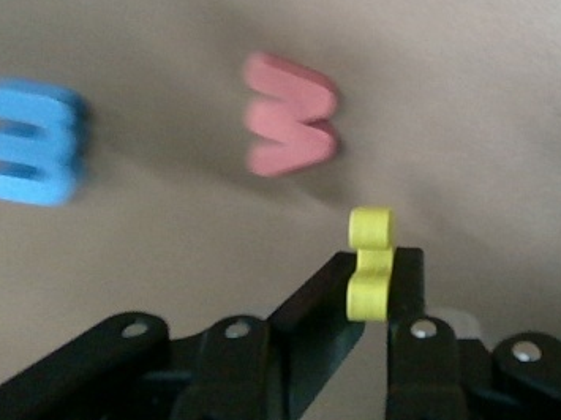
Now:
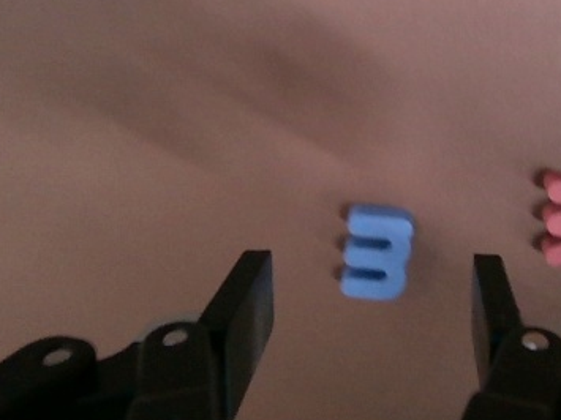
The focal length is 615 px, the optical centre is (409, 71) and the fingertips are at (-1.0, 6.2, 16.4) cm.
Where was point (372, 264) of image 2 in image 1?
[18, 157]
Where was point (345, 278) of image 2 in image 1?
out of view
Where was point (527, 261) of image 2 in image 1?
[235, 166]
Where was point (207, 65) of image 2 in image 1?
out of view
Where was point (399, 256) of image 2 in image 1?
[52, 147]
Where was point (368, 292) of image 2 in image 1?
[19, 195]
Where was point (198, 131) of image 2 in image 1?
out of view
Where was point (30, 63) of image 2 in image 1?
out of view
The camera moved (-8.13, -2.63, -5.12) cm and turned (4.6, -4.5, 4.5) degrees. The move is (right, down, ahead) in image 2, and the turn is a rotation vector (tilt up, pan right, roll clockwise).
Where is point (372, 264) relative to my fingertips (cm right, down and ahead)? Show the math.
Same point in image 1: (18, 157)
Lens distortion: small
Corrected for the turn = (18, 157) rotated by (-4.6, 4.5, -4.5) degrees = (87, 231)
Shift in x = 87 - 372 = -285 px
Pixels from centre = 87 - 409 = -322 px
Depth = (focal length * move right - pixels from centre * move ahead) / shift = (615 * (-8.13) - (-322) * (-5.12)) / (-285) = (-4999.95 - 1648.64) / (-285) = -6648.59 / (-285) = 23.3 cm
Right of the camera = (x - centre x) * depth / focal length = (372 - 409) * 23.3 / 615 = -1.4 cm
Down from the camera = (y - centre y) * depth / focal length = (264 - 71) * 23.3 / 615 = 7.3 cm
Offset = (right, down, depth) - fingertips = (-1.4, 7.3, 23.3) - (-1.0, 6.2, 16.4) = (-0.4, 1.1, 6.9) cm
Would the fingertips close on that exact spot? no
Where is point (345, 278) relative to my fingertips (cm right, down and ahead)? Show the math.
Same point in image 1: out of view, so can't triangulate
Depth ≈ 23.3 cm
Right of the camera = (x - centre x) * depth / focal length = (345 - 409) * 23.3 / 615 = -2.4 cm
Down from the camera = (y - centre y) * depth / focal length = (278 - 71) * 23.3 / 615 = 7.8 cm
Offset = (right, down, depth) - fingertips = (-2.4, 7.8, 23.3) - (-1.0, 6.2, 16.4) = (-1.4, 1.6, 6.9) cm
Would the fingertips close on that exact spot? no
